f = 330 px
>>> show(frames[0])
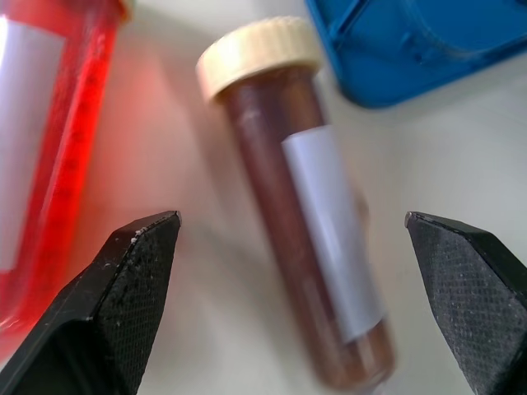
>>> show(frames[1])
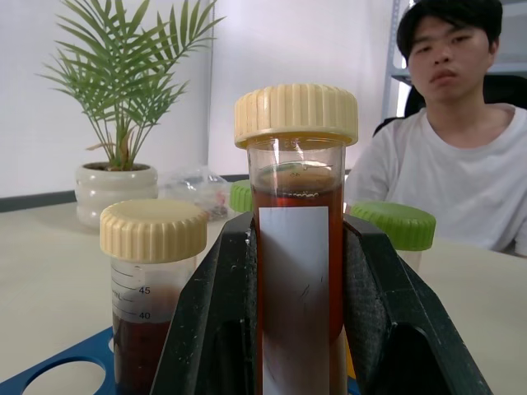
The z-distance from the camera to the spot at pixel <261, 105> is 75 mm.
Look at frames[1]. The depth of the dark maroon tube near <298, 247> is 77 mm.
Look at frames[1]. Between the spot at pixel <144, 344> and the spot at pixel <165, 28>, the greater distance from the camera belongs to the spot at pixel <165, 28>.
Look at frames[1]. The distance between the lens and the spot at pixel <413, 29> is 694 mm.
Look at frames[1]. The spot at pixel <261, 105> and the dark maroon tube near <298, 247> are 34 mm apart.
